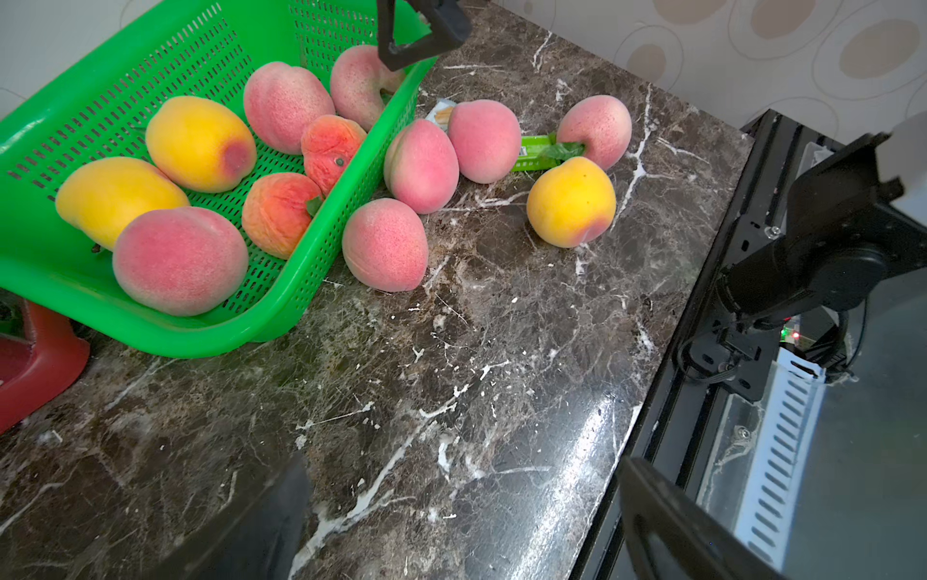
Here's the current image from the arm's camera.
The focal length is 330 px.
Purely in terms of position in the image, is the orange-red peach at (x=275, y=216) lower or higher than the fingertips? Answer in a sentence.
In the image, the orange-red peach at (x=275, y=216) appears higher than the fingertips.
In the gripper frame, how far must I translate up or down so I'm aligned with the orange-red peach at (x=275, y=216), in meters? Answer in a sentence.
The vertical component of the orange-red peach at (x=275, y=216)'s offset from the gripper axis, in the wrist image, is 0.016 metres up.
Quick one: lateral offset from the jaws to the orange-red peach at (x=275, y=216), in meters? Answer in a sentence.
The TCP must translate sideways to align with the orange-red peach at (x=275, y=216), by 0.151 metres to the left.
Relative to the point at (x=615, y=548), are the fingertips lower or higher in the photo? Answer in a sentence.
In the photo, the fingertips appear higher than the point at (x=615, y=548).
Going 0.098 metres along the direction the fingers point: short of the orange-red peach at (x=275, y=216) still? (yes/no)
Yes
